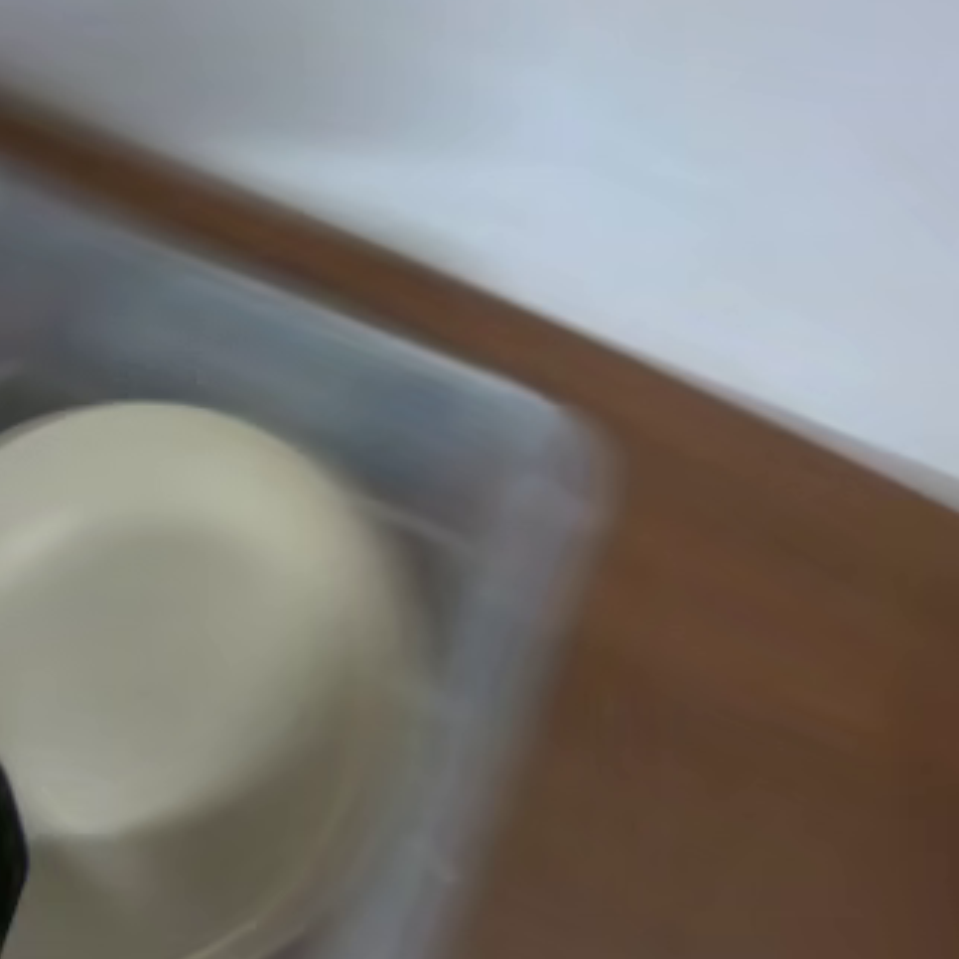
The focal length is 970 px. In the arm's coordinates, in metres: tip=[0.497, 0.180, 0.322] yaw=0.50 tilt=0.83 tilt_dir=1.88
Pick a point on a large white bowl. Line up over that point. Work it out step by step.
Large white bowl: pixel (120, 617)
Spot straight below the gripper: (332, 837)
Offset right in the picture ~ -0.088 m
Offset up in the picture ~ 0.082 m
Picture right, in the arm's axes = (cos(yaw), sin(yaw)) = (cos(0.50), sin(0.50)) = (0.878, 0.479)
Picture up, in the arm's axes = (-sin(yaw), cos(yaw)) = (-0.479, 0.878)
Move = offset right * picture right + offset up * picture up = -0.088 * (0.878, 0.479) + 0.082 * (-0.479, 0.878) = (-0.117, 0.030) m
Target = tip + move = (0.497, 0.180) + (-0.117, 0.030) = (0.380, 0.210) m
Length of the move = sqrt((-0.117)**2 + 0.030**2) = 0.121 m
Lined up before the move (within 0.02 m)? 0.121 >= 0.02, so no
